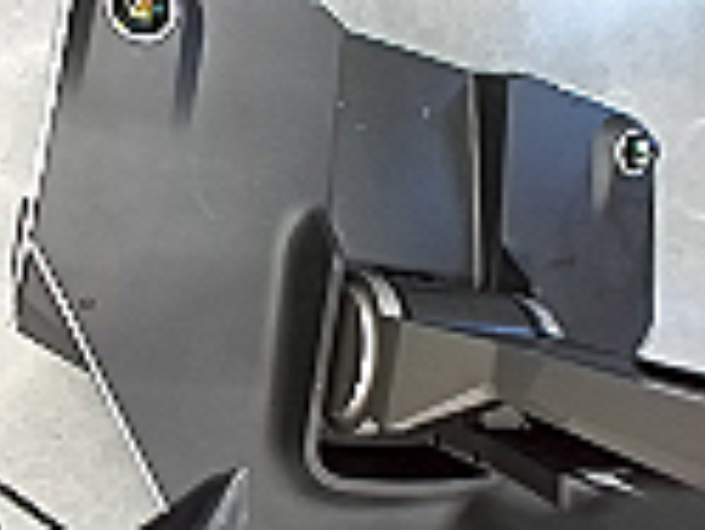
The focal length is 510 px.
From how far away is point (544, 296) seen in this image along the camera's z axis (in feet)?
1.781

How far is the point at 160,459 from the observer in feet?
1.203

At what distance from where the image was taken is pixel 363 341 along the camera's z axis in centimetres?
36.7

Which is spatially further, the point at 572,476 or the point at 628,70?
the point at 628,70

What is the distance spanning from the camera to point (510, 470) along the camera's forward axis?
0.302 m

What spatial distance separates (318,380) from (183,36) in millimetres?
292

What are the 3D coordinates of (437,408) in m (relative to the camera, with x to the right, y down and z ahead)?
(0.051, 0.087, 0.315)

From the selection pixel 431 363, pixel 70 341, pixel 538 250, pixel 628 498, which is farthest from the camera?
pixel 538 250

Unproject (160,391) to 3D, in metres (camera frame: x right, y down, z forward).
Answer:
(-0.142, 0.094, 0.370)

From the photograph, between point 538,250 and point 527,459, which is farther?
point 538,250

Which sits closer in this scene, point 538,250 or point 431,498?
point 431,498

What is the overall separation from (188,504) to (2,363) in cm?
66.7

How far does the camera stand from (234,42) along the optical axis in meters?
0.418

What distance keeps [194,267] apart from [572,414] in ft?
0.903

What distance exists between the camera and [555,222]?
55.8 centimetres

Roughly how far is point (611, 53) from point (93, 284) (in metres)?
1.017

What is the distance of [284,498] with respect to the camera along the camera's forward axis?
1.303 ft

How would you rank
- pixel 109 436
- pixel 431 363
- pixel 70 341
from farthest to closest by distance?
pixel 109 436 > pixel 70 341 > pixel 431 363

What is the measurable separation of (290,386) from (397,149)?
26.7 cm

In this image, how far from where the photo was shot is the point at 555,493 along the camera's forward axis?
0.881 ft

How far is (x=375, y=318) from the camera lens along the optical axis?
36.8cm

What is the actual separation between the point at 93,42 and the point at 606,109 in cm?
53.3

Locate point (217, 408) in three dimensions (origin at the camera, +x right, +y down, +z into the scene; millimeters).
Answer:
(-103, 110, 383)
